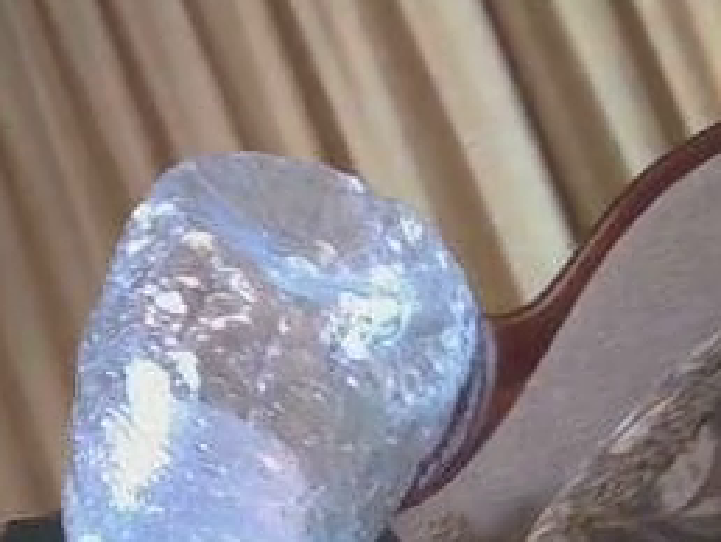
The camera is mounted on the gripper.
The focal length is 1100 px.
Query: Estimate how far from the lens point (x=224, y=118) is.
Result: Roughly 2.34 meters.
Query: Distance of point (x=51, y=54) from camera < 1 meter?
Result: Nope.
Query: Point (x=666, y=244) further away than point (x=630, y=104)?
Result: Nope.
